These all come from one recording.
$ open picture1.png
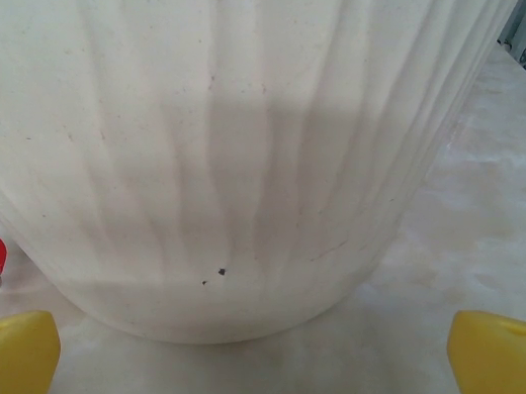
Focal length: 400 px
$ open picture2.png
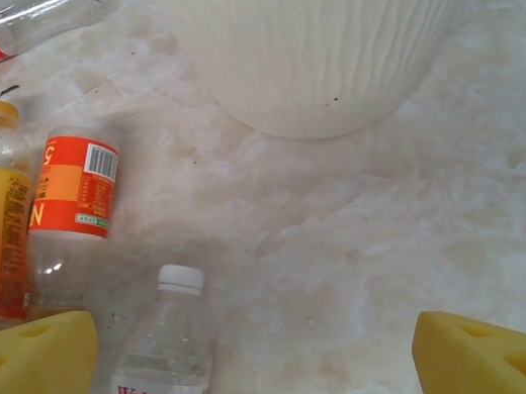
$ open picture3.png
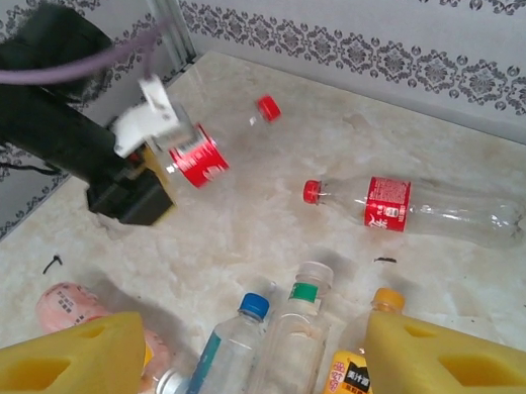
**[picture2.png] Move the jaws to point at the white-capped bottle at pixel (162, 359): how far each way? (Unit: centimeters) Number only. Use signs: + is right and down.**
-6, 16

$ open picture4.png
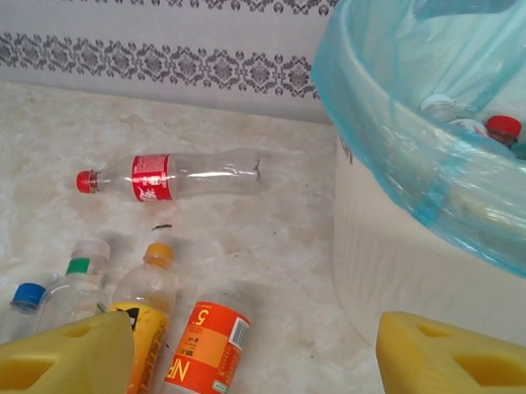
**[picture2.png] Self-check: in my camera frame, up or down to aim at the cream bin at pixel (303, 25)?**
up

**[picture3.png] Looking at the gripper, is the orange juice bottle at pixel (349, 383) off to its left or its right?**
right

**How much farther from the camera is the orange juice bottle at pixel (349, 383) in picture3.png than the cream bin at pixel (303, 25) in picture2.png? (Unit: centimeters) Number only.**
14

